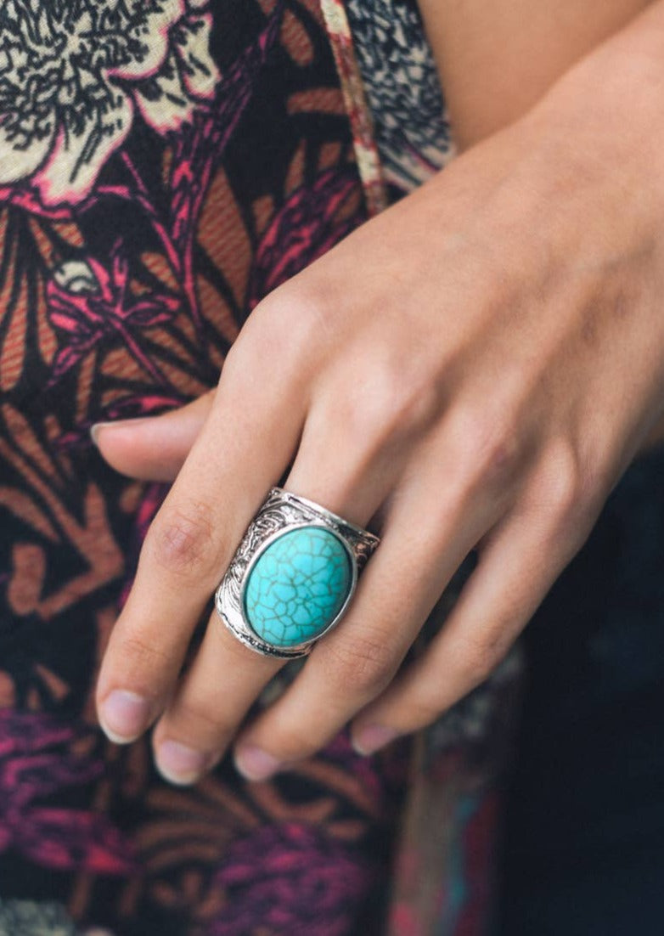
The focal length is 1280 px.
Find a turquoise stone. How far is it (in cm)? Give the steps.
Position in the image: (297, 586)
Edges: (263, 639), (332, 532)
Span in the image = √((332 - 263)² + (639 - 532)²) = 127 px
Actual span ≈ 2.4 cm
Depth = focal length · actual span / span in the image = 1280 · 2.4 / 127 = 24.2 cm
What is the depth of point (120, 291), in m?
0.262
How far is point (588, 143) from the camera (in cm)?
25.8
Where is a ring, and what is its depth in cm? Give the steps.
Position in the image: (291, 576)
Edges: (248, 645), (330, 512)
Span in the image = √((330 - 248)² + (645 - 512)²) = 156 px
Actual span ≈ 2.9 cm
Depth = focal length · actual span / span in the image = 1280 · 2.9 / 156 = 23.8 cm
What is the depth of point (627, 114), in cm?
26.0
